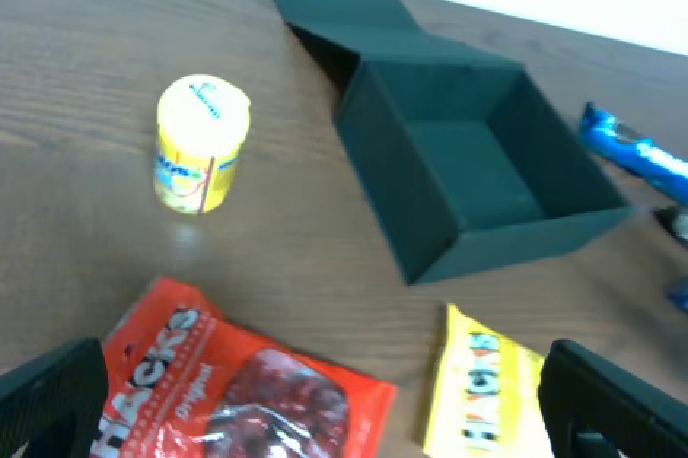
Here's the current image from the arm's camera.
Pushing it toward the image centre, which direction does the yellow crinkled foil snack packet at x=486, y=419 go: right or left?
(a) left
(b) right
(a) left
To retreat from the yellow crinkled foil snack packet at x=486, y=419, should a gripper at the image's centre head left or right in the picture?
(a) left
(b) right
(a) left
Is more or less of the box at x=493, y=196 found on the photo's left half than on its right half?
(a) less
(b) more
(a) less
